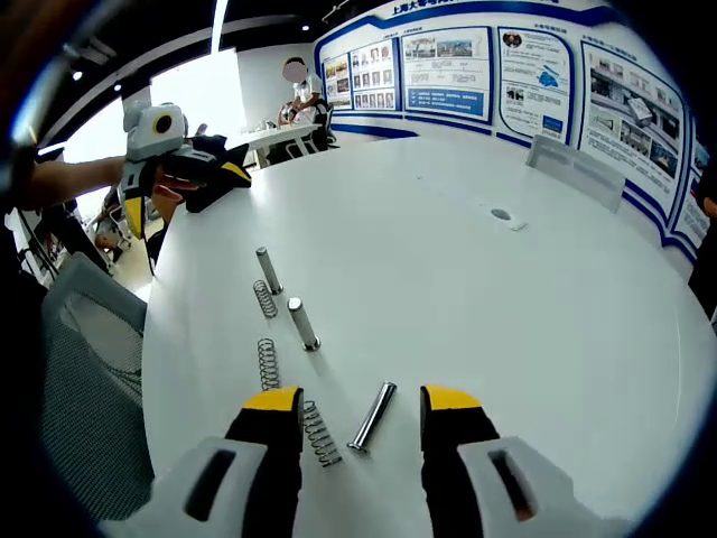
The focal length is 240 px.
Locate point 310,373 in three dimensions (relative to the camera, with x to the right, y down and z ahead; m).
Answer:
(-0.043, 0.080, 0.182)

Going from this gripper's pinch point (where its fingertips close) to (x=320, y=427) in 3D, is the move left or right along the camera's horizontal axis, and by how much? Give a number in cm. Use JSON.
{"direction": "left", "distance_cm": 3.5}

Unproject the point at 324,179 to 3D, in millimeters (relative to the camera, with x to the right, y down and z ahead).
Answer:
(-93, -237, 534)

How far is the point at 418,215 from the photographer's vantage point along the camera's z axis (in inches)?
14.53

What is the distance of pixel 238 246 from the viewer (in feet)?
1.125

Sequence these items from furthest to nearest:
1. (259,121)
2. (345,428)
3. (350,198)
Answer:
(259,121) → (350,198) → (345,428)

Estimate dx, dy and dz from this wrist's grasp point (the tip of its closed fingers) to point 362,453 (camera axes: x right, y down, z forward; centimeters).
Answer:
(-0.4, 6.1, 0.6)

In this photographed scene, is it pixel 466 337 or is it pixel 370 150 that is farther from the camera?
pixel 370 150

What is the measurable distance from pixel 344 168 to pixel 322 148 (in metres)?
2.149

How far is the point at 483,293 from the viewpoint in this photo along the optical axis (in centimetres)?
23.7

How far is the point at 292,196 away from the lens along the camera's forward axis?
0.469 m

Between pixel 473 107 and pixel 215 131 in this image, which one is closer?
pixel 473 107

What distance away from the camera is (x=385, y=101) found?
2497mm

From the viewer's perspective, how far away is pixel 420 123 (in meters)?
2.283

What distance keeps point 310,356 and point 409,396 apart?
0.090 meters

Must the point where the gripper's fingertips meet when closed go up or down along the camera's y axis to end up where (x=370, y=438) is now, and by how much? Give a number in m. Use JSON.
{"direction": "down", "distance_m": 0.052}

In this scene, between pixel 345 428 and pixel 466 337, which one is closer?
pixel 345 428

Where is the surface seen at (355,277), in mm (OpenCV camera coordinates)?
(-8, 0, 268)

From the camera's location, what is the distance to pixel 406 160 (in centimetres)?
62.9

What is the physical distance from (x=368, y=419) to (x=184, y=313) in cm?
25.6

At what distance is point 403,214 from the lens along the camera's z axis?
37.2 cm

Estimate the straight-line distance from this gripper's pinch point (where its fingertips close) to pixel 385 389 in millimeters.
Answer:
48

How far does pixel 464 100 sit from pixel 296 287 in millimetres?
2457

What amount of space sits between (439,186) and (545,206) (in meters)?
0.264

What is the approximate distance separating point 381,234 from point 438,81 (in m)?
2.539

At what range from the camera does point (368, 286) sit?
10.08 inches

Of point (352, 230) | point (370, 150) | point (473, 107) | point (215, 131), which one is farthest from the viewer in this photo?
point (215, 131)
